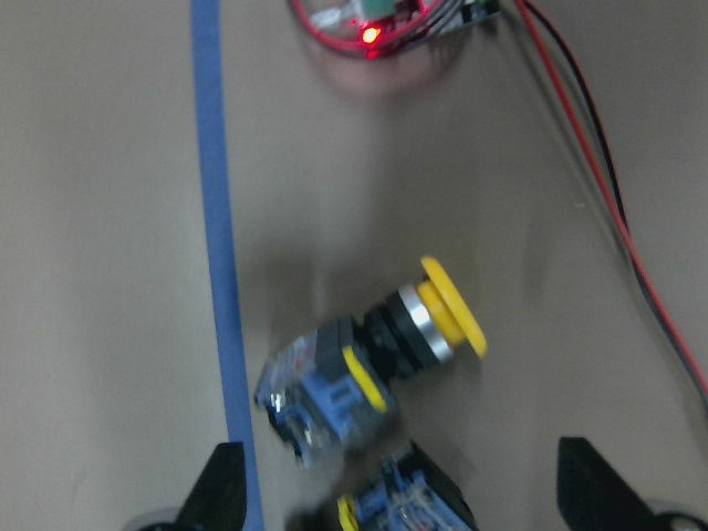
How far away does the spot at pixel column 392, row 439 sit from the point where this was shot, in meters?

Depth: 0.215 meters.

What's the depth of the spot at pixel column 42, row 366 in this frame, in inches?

8.0 inches, roughly.

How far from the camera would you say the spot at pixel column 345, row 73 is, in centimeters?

18.7 centimeters, roughly.

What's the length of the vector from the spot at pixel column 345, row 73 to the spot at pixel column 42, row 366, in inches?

roughly 6.5 inches

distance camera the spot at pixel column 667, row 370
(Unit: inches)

8.5 inches.

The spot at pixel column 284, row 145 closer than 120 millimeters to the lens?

Nope

